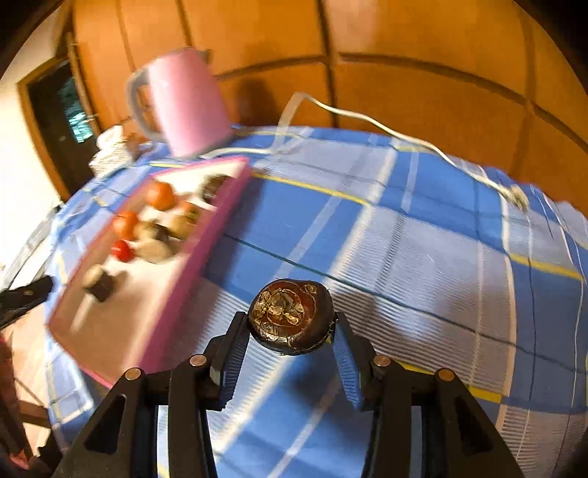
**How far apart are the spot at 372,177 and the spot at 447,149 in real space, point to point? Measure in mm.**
213

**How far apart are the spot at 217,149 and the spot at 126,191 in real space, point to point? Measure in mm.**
241

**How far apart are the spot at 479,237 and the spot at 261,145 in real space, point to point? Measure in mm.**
374

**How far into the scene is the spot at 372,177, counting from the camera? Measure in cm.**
26.9

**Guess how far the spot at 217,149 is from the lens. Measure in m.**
0.403

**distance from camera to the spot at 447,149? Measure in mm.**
310

